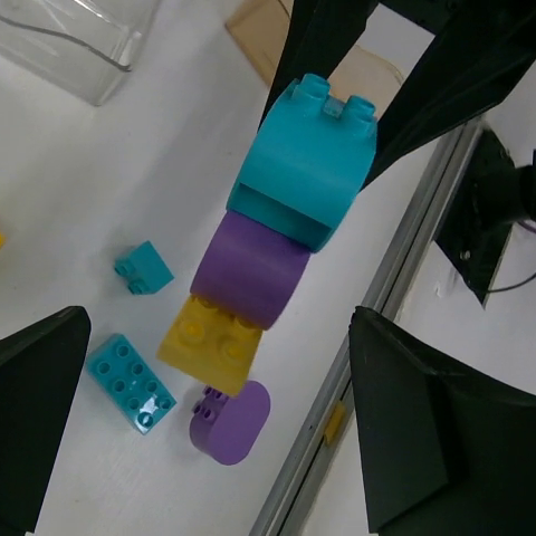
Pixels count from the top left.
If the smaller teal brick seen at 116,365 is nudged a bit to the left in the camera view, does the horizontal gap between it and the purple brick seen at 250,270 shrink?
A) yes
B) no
B) no

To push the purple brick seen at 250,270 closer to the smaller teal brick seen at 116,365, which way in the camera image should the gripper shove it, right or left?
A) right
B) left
B) left

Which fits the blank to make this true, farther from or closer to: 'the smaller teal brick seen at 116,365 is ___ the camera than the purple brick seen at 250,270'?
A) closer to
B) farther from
B) farther from

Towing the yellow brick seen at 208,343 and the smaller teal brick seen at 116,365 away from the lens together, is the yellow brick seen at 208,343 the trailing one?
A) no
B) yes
B) yes

